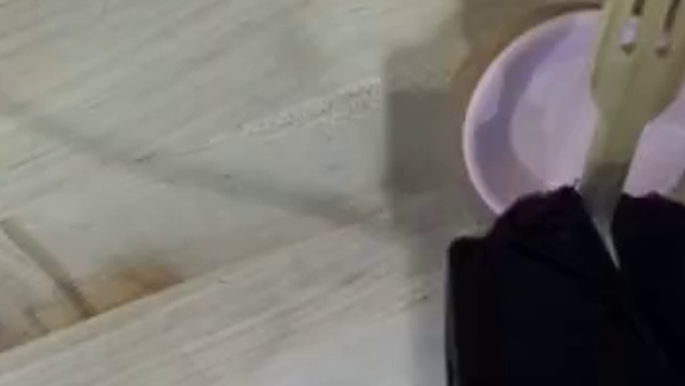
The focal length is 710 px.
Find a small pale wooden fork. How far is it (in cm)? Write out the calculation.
Position in the image: (637, 64)
Opposite edges: (590, 83), (671, 103)
Apparent span = √((671 − 590)² + (103 − 83)²) = 83 px
Physical span ≈ 2.3 cm
Depth = focal length × physical span / apparent span = 710 × 2.3 / 83 = 19.7 cm
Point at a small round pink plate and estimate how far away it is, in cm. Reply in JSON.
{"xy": [544, 121], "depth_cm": 23.3}
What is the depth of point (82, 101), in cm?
21.6
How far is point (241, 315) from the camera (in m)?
0.258
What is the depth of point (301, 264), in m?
0.251
